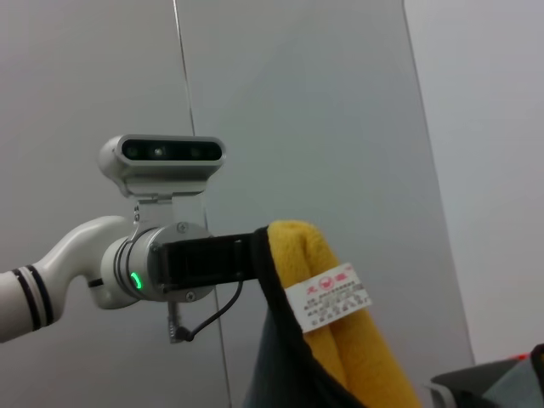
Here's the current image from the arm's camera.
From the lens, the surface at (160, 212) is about 17.1 inches away.
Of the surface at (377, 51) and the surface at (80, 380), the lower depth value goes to the surface at (80, 380).
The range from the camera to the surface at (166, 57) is 31.4 inches.
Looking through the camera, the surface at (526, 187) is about 28.0 inches away.
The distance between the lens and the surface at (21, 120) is 28.5 inches.
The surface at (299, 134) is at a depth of 33.0 inches.
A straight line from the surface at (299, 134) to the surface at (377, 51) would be 8.6 inches long.
